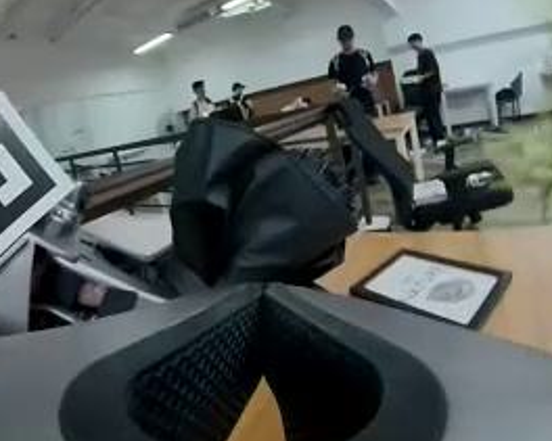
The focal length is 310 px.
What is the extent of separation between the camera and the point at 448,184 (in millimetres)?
1410

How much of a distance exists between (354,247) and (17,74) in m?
7.04

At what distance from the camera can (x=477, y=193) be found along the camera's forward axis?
56.07 inches

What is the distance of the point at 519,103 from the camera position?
4312 millimetres

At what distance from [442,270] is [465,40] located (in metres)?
5.58

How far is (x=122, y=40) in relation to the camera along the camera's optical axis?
17.608ft

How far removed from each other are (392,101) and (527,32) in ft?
8.73

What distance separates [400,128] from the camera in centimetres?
214.6

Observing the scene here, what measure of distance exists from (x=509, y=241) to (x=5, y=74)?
7.33m

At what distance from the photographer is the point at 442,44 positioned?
173.80 inches

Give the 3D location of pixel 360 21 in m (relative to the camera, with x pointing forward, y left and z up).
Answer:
(4.736, -1.552, 3.451)

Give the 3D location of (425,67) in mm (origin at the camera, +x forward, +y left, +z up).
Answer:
(4046, -2272, 2163)

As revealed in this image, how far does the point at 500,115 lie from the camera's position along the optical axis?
4.51 m

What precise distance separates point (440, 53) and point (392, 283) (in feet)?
18.27

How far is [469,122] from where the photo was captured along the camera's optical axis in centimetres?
486.8

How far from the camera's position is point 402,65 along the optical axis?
15.888 ft

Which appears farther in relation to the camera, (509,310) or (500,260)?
(500,260)

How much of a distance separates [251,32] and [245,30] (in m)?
0.15

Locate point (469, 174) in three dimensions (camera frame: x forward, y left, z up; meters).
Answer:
(1.362, -0.916, 0.176)
